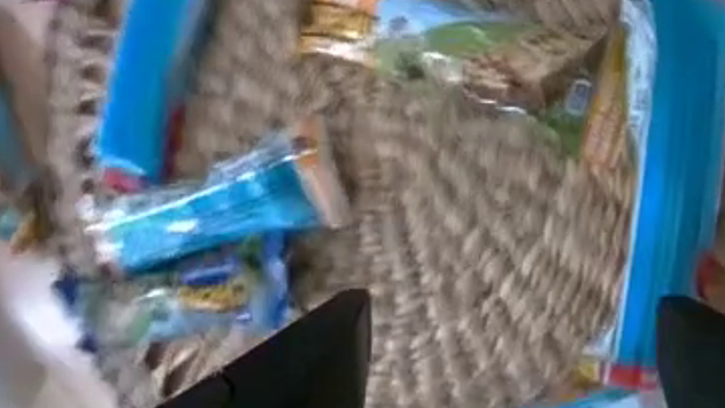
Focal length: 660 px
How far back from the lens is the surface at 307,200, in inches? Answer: Approximately 10 inches.
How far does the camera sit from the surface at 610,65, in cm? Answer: Approximately 19 centimetres.
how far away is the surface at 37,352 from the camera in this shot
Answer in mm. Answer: Approximately 375 millimetres.
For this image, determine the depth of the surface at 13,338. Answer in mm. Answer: Approximately 386 millimetres.
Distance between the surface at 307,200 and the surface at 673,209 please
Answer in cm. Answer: Approximately 14 centimetres.
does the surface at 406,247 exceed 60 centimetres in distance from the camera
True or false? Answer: False.
